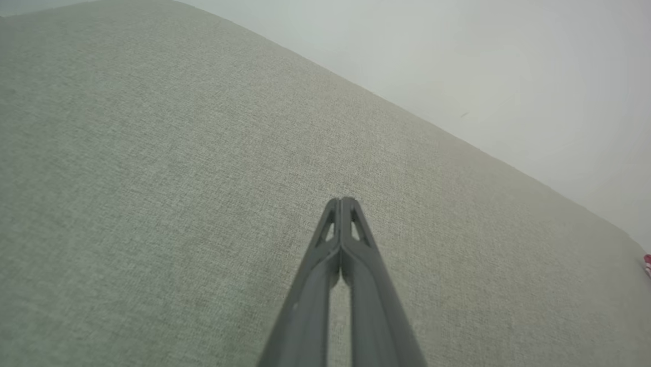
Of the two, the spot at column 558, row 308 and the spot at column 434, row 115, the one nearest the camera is the spot at column 558, row 308.
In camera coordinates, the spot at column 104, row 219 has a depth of 14.1 centimetres.
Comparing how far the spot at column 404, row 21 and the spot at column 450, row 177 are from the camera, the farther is the spot at column 404, row 21.
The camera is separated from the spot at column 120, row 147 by 17.3 centimetres.
